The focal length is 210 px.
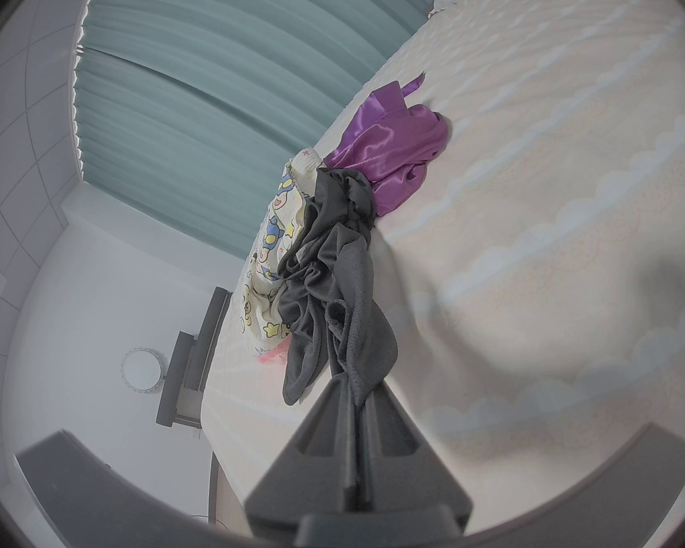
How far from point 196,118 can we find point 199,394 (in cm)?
250.7

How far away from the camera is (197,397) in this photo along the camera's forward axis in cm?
176.4

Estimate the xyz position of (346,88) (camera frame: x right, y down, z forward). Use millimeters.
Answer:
(19, -1143, 1038)

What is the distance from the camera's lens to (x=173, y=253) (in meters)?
2.096

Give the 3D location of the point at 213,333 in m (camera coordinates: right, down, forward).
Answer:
(-1.447, 0.668, 2.129)

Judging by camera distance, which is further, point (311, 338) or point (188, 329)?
point (188, 329)

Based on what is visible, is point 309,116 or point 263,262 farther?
point 309,116

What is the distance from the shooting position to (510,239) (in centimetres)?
10.1

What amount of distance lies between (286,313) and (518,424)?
9.43 inches

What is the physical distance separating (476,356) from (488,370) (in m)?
0.010

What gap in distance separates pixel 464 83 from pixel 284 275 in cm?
33.2

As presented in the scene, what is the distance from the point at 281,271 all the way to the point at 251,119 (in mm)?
1546

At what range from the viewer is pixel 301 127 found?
1264 mm

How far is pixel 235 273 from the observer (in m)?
2.500

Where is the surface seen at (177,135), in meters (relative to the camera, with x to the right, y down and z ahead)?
(-1.359, -1.104, 1.246)

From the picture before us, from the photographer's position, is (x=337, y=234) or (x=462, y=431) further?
(x=337, y=234)

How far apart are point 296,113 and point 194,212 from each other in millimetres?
1554

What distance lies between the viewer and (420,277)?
15.1cm

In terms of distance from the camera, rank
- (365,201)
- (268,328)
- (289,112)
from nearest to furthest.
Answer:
(365,201) → (268,328) → (289,112)

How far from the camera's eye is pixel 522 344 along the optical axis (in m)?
0.079

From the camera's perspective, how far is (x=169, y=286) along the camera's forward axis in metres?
2.170

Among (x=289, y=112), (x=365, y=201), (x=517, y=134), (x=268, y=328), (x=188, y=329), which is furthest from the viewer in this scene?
(x=188, y=329)

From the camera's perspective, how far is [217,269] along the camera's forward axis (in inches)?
93.59
